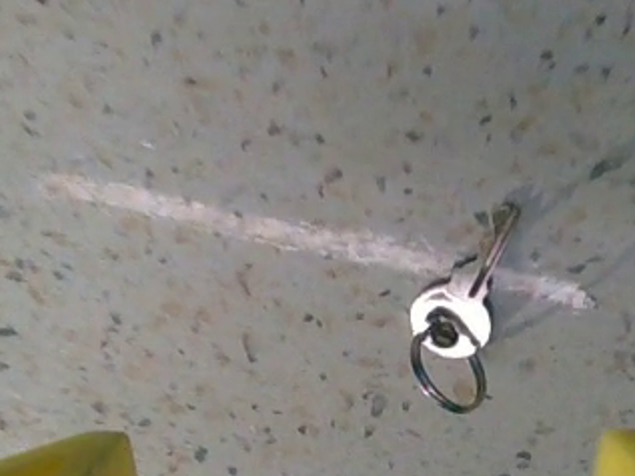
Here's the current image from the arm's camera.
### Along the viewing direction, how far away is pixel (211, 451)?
17 centimetres

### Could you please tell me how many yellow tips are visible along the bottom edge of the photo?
Two yellow tips are visible, one in each bottom corner.

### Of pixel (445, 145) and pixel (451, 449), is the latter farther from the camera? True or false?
true

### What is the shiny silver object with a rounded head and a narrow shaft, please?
It is a key.

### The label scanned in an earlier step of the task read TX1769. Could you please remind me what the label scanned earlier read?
The label scanned earlier read TX1769.

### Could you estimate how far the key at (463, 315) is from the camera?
14 centimetres

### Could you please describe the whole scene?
A silver key on a metal ring lies on a speckled grey surface. A long pale mark runs across the surface and passes beneath the key. Yellow tips, likely the gripper's, show at the bottom corners.

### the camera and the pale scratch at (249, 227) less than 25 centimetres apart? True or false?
true

